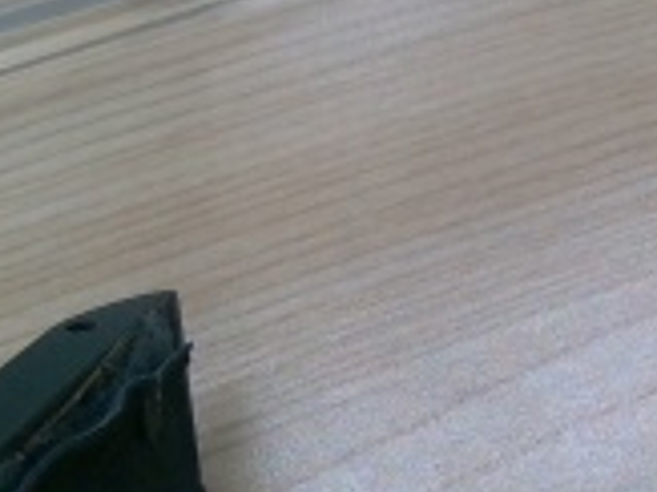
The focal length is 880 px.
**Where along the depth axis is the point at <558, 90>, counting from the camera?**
4.8 in.

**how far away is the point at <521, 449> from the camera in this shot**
3.8 in.

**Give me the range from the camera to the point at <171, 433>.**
3.4 in.

